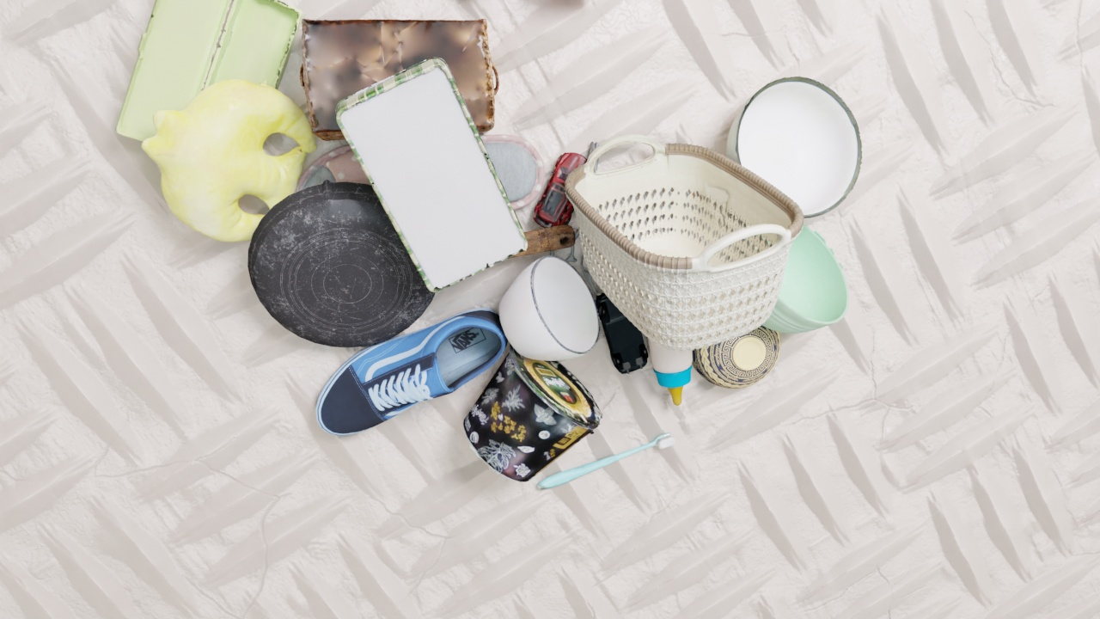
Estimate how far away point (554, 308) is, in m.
0.832
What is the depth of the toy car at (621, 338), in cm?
92.9
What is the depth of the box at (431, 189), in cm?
76.0
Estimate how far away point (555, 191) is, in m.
0.864
